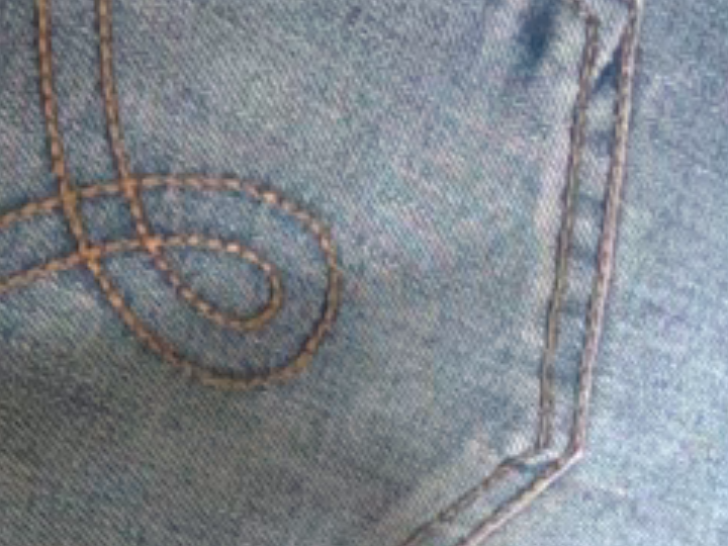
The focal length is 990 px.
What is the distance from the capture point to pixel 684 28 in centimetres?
14.7

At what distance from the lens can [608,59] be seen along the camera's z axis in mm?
143

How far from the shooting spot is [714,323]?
6.22 inches

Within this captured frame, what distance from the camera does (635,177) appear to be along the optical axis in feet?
0.49

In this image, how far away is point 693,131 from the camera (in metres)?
0.15

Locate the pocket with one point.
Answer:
(128, 241)

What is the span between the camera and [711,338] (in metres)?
0.16
